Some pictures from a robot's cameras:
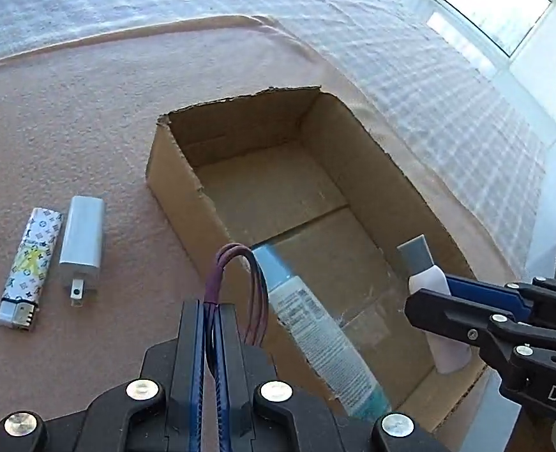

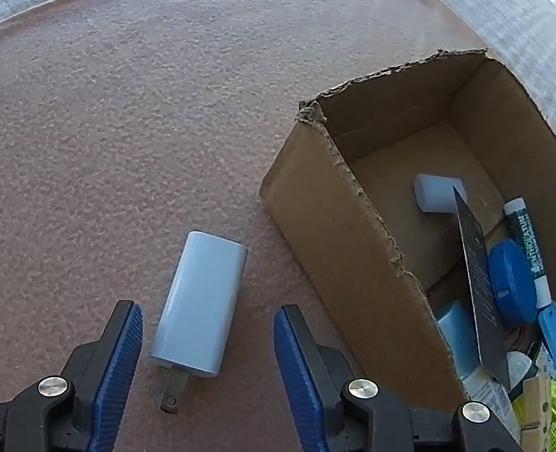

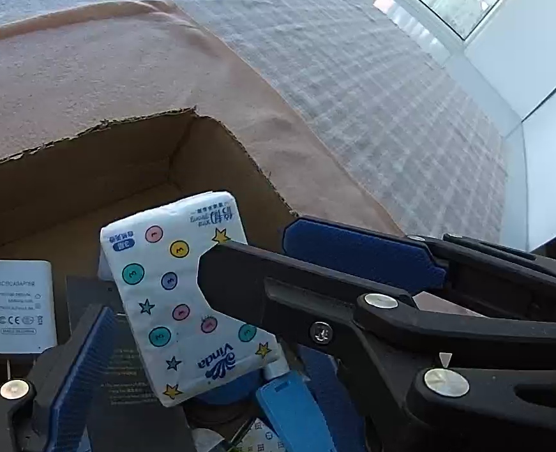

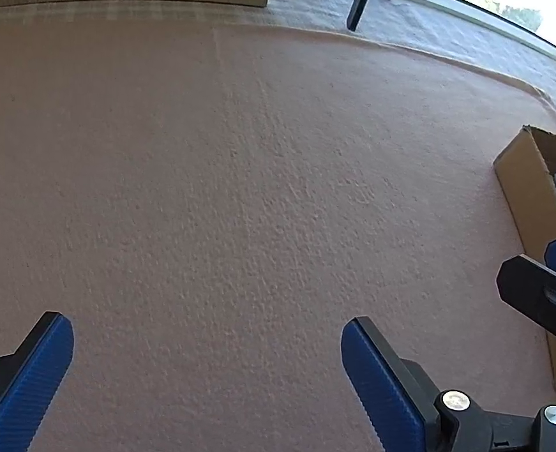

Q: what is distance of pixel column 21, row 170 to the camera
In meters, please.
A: That's 0.233 m.
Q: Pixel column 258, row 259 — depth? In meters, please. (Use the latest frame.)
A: It's about 0.257 m away.
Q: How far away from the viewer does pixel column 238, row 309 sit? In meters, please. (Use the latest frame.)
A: 0.235 m, roughly.
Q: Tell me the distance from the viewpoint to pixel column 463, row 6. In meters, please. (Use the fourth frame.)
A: That's 0.647 m.
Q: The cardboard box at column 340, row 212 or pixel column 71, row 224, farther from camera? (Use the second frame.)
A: The more distant is pixel column 71, row 224.
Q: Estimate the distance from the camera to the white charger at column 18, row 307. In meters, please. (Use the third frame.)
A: That's 0.144 m.
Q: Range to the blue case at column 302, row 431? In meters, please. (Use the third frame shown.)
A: Roughly 0.196 m.
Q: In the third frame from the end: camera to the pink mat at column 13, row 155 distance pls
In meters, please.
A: Looks like 0.155 m.
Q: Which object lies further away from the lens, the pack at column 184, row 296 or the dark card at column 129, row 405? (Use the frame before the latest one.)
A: The more distant is the dark card.
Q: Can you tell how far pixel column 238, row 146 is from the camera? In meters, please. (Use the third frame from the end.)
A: Approximately 0.196 m.
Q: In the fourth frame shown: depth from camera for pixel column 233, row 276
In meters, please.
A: Looks like 0.245 m.
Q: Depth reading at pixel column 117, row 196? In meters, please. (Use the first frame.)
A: The camera is 0.264 m from pixel column 117, row 196.
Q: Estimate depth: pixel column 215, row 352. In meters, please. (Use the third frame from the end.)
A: Approximately 0.121 m.
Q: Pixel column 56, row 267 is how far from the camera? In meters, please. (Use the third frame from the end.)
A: 0.144 m.
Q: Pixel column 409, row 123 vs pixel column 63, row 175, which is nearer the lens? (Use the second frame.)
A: Pixel column 63, row 175 is in front.
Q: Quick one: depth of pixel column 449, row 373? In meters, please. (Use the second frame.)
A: Estimated at 0.112 m.
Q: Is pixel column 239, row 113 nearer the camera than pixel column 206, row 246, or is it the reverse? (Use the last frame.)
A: Pixel column 206, row 246, I think.
